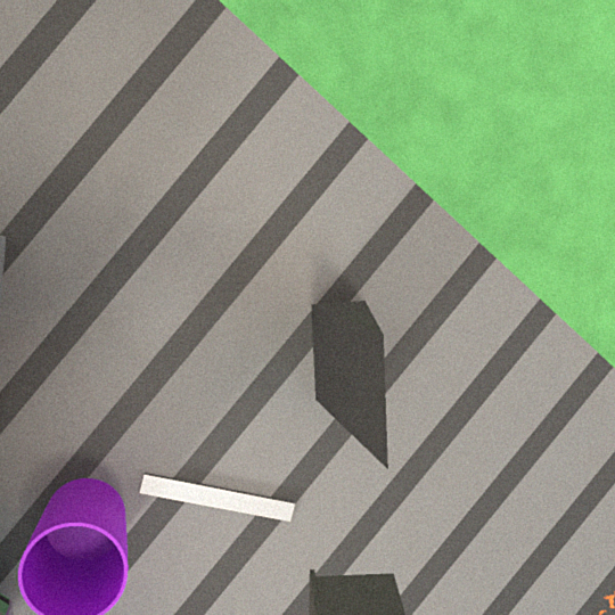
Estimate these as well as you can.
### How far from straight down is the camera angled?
Approximately 15 degrees.

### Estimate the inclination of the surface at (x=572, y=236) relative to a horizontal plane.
Approximately 0 degrees.

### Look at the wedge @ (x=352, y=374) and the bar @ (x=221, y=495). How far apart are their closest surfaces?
Approximately 4.9 centimetres.

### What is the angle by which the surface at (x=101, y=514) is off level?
Approximately 88 degrees.

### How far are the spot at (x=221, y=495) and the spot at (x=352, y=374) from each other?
Approximately 9.8 centimetres.

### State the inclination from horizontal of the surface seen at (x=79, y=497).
Approximately 87 degrees.

